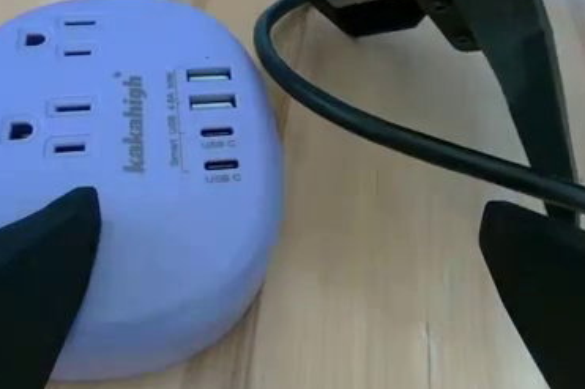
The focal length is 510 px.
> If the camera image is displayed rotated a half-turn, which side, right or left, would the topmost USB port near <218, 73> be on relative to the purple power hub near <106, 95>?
left
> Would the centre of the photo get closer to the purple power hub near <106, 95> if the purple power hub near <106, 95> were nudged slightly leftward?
no
